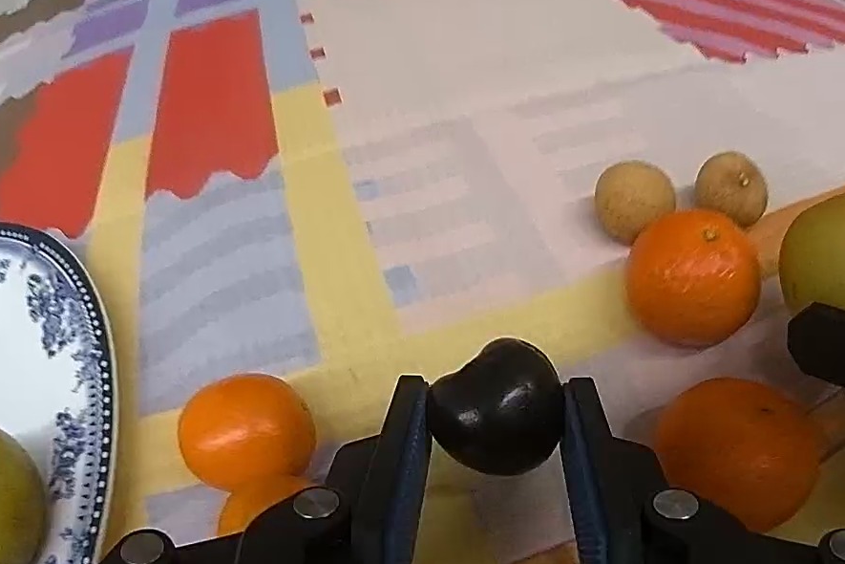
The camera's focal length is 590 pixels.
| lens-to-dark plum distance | 4 inches. |
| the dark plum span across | 1 inch. |
